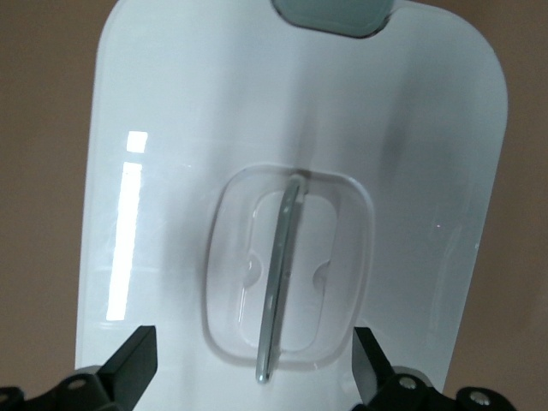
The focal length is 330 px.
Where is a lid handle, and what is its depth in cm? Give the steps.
Location: (278, 292)
Opposite edges: (262, 383), (297, 174)
Apparent size = sqrt((297 - 262)^2 + (383 - 174)^2) = 212 px
Actual size: about 13.7 cm
Depth = focal length * actual size / apparent size = 330 * 13.7 / 212 = 21.3 cm
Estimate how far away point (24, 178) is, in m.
0.311
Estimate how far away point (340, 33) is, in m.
0.191
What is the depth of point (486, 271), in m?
0.372
